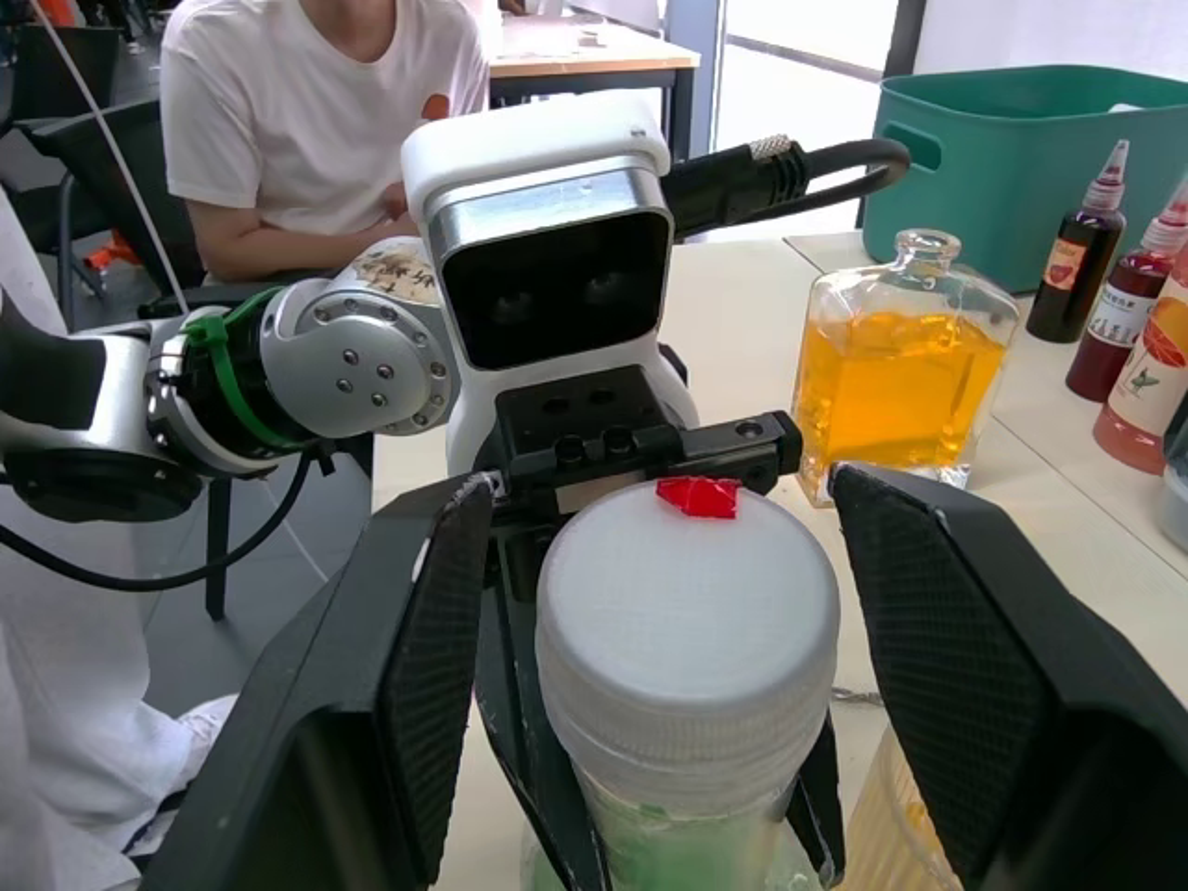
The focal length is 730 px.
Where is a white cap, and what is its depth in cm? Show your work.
Location: (687, 632)
Edges: (536, 638), (834, 661)
Size in pixels = √((834 − 536)² + (661 − 638)²) = 299 px
Real size ≈ 3.6 cm
Depth = focal length × real size / size in pixels = 730 × 3.6 / 299 = 8.8 cm
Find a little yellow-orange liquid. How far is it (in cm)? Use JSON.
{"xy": [893, 385], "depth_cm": 35.2}
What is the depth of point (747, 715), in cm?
8.1
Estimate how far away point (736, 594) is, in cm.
9.0
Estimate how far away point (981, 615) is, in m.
0.066
